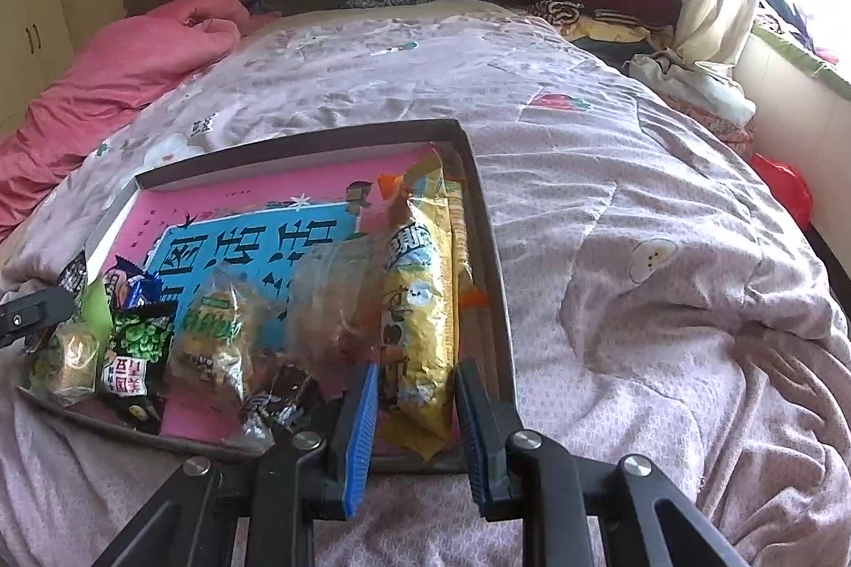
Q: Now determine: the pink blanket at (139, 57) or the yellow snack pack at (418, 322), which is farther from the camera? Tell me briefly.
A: The pink blanket, I'd say.
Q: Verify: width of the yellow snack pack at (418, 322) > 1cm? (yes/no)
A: Yes.
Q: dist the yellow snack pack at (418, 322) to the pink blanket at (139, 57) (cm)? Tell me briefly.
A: About 83.2cm, straight-line.
